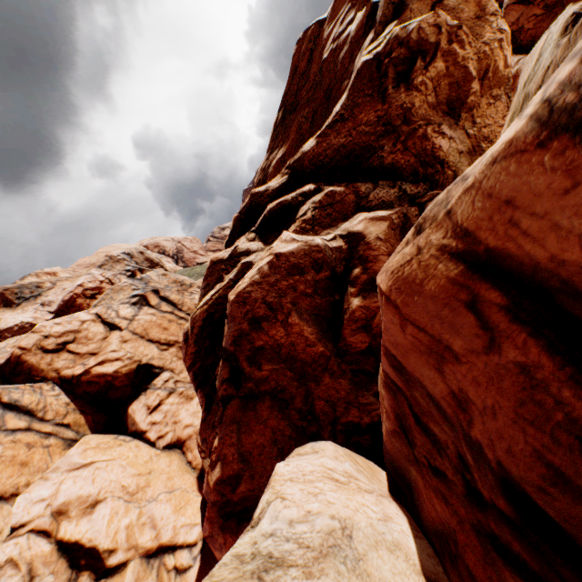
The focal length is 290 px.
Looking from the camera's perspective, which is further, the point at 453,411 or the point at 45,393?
the point at 45,393

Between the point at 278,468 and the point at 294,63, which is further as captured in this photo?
the point at 294,63

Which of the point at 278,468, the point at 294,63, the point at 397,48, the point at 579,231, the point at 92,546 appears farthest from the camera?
the point at 294,63

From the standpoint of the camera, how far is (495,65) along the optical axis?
1068 centimetres

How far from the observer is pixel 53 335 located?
23.0m

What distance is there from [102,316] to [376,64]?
1071 inches

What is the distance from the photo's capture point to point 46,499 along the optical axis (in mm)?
14562

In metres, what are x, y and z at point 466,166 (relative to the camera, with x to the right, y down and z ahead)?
(6.88, -4.85, 11.38)

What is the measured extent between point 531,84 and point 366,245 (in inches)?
201

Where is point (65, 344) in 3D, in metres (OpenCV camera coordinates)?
(-17.90, 4.21, 23.05)

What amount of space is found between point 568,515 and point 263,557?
3152mm

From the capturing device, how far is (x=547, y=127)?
286 cm

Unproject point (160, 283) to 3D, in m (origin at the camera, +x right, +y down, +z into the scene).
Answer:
(-15.02, -0.89, 33.50)

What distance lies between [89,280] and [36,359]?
50.2 m

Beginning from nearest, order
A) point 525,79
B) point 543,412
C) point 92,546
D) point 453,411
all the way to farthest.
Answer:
point 543,412, point 453,411, point 525,79, point 92,546

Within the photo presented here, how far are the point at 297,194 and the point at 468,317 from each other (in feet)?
28.9

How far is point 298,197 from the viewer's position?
35.6 ft

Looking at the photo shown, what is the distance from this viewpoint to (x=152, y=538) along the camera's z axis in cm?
1299

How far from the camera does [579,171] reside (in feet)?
8.58

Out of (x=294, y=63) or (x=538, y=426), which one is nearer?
(x=538, y=426)

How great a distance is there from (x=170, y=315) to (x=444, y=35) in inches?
1077

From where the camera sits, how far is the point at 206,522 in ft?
29.1

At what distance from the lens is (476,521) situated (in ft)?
11.2
